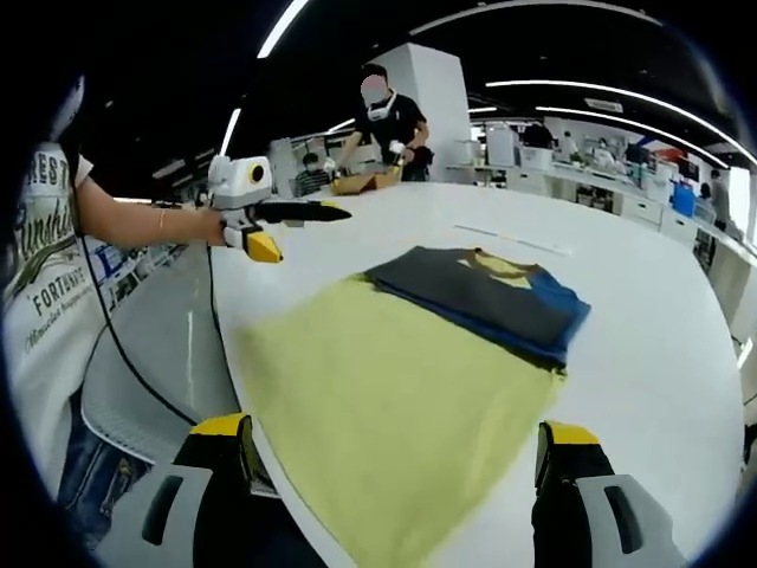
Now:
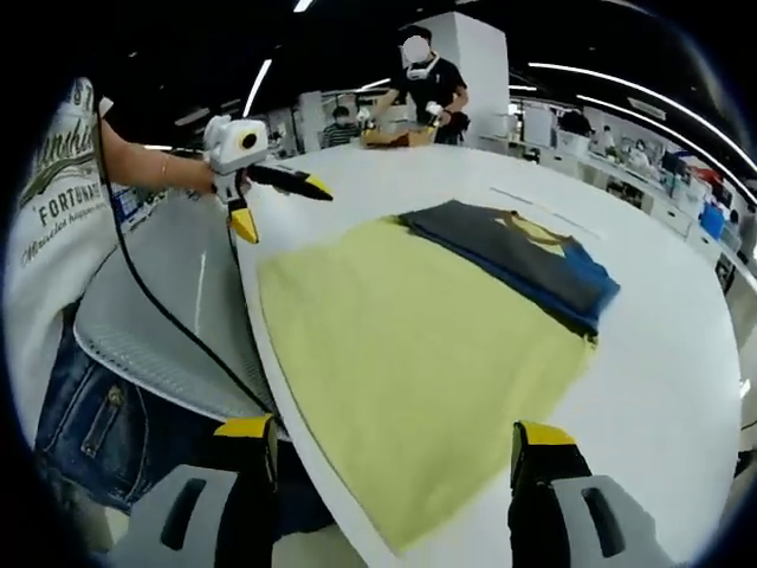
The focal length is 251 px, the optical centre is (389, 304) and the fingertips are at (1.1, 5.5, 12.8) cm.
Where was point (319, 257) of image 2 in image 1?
[292, 327]
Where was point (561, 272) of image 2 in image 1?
[526, 307]
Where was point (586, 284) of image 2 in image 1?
[552, 314]
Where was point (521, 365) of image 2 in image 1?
[485, 412]
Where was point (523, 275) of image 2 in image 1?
[486, 318]
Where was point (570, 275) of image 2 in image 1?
[536, 307]
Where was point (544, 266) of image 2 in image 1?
[508, 304]
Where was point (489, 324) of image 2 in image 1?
[452, 376]
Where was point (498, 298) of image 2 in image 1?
[461, 347]
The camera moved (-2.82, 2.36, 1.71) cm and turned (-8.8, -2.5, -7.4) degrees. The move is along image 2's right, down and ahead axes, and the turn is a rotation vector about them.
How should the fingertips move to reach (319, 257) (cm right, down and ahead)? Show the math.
In image 1: (292, 327)
Lens distortion: too large to triangulate
Depth by eye ≈ 33.7 cm
Right of the camera ≈ -9.8 cm
Down from the camera ≈ -6.6 cm
From the fingertips = (right, down, depth) - fingertips = (-9.8, -6.6, 33.7) - (1.1, 5.5, 12.8) = (-10.9, -12.1, 20.9) cm
Between the fingers? no
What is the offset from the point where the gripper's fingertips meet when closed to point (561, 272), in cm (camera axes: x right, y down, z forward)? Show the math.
In image 1: (526, 307)
Lens distortion: too large to triangulate
Depth by eye ≈ 26.0 cm
Right of the camera ≈ 21.4 cm
Down from the camera ≈ -4.0 cm
From the fingertips = (right, down, depth) - fingertips = (21.4, -4.0, 26.0) - (1.1, 5.5, 12.8) = (20.3, -9.5, 13.2) cm
Between the fingers? no
